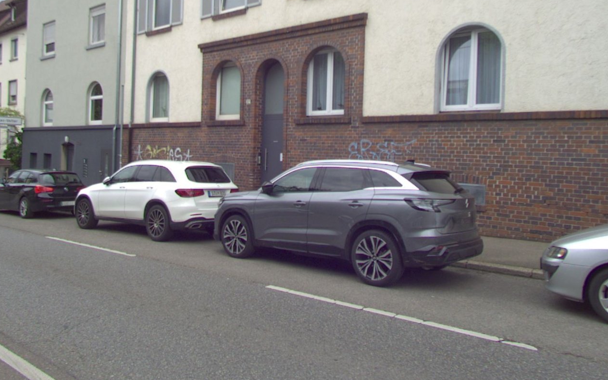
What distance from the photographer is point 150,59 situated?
53.4 feet

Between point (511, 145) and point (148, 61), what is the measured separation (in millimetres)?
12315

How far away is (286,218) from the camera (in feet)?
24.0

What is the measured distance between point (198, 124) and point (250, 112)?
217 centimetres

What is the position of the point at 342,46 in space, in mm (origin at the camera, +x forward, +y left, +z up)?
(11469, -925, 3356)

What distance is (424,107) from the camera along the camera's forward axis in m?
10.4

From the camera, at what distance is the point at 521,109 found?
929 cm

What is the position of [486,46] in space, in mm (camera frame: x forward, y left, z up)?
(10169, -3806, 2927)

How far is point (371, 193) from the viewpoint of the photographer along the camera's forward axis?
259 inches

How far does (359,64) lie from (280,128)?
3.00m

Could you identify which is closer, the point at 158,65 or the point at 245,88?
the point at 245,88

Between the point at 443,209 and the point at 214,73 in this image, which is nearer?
the point at 443,209

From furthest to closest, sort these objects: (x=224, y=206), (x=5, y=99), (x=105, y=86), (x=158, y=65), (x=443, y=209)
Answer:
1. (x=5, y=99)
2. (x=105, y=86)
3. (x=158, y=65)
4. (x=224, y=206)
5. (x=443, y=209)

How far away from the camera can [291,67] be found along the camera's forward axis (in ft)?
41.1

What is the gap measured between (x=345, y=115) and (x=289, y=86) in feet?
6.44

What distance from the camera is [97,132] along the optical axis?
60.9 ft

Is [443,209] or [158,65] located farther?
[158,65]

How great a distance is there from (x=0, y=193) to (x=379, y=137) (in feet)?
37.7

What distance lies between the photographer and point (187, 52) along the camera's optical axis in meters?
15.1

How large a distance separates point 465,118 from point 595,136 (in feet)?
7.25

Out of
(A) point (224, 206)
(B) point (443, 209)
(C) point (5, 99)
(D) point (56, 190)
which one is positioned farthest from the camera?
(C) point (5, 99)

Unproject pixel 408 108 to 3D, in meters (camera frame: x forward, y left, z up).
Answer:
(10.66, -2.30, 1.75)

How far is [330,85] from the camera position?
39.7 feet
